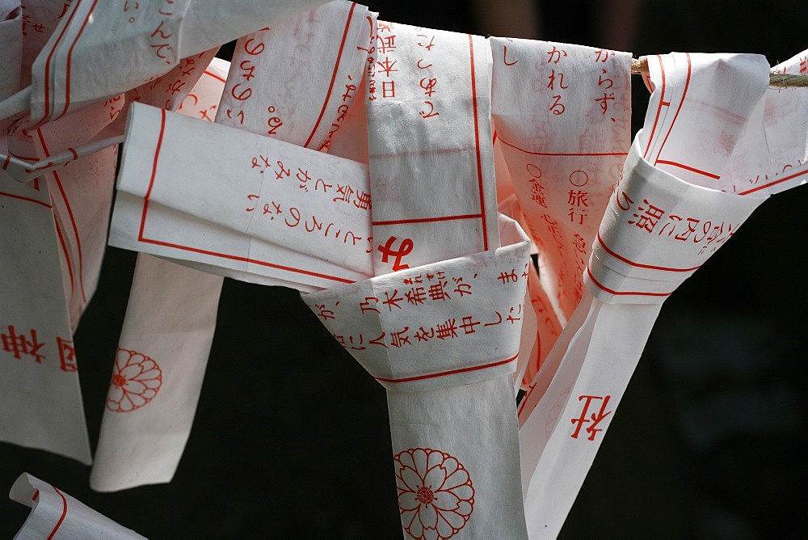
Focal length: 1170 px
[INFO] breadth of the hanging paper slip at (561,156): 3 cm.
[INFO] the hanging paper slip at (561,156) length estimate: 8 cm.
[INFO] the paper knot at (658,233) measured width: 4 cm.
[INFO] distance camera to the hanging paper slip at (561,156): 28 cm.
